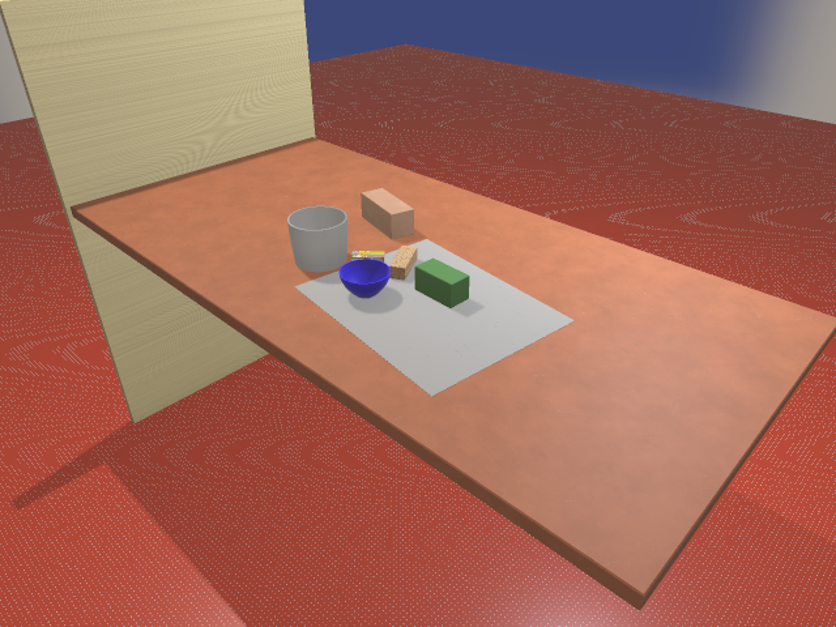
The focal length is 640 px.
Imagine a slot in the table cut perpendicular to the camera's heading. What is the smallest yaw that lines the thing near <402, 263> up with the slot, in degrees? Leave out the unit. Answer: 75
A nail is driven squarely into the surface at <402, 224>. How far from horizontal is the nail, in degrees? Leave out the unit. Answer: 0
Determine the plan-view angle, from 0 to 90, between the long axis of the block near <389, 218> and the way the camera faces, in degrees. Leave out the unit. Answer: 32
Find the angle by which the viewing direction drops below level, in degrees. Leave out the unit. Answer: 33
